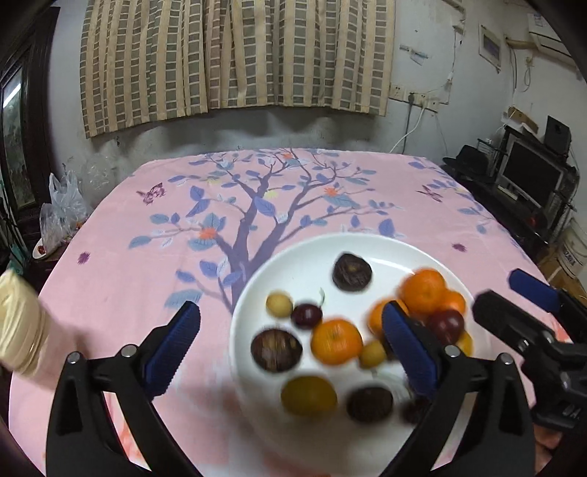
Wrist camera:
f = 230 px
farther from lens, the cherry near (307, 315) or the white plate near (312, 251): The white plate
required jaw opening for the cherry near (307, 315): 2.7 centimetres
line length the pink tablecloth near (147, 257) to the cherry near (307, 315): 22.6 centimetres
